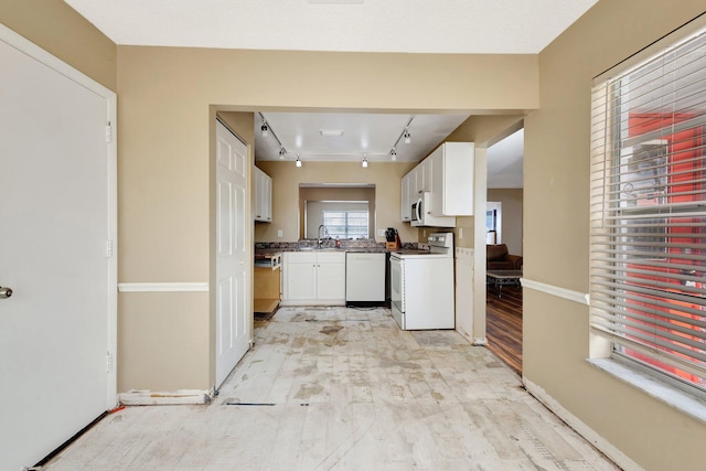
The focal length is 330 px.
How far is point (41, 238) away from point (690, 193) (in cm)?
290

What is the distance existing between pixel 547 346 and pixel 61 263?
9.59ft

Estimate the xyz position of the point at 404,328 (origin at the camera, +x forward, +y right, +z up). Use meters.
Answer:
(3.84, 0.60, -1.08)

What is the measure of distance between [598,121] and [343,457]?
2.22 meters

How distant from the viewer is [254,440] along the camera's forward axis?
6.01ft

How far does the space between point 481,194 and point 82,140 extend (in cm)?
326

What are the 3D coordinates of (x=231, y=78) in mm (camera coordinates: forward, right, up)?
(2234, -828, 1064)

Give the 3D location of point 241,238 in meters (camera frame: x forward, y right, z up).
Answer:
(3.02, -1.03, -0.03)

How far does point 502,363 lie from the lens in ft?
9.54

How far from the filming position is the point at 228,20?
6.35ft

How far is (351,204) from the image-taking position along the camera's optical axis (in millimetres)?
8328

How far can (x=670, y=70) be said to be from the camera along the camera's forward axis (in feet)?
4.68

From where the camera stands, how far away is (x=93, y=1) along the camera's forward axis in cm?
178

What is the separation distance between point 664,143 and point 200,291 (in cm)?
265

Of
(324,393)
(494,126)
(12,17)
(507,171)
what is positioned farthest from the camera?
(507,171)

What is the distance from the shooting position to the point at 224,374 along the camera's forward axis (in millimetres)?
2559

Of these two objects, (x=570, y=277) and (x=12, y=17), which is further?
(x=570, y=277)

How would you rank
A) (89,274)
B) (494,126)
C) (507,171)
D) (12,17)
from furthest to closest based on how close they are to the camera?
(507,171) → (494,126) → (89,274) → (12,17)

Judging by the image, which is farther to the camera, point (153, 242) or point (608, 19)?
point (153, 242)

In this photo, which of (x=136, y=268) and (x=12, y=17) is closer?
(x=12, y=17)

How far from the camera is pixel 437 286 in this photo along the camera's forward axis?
3.86 meters

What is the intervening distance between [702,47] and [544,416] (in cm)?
203

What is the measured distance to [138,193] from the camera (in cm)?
219
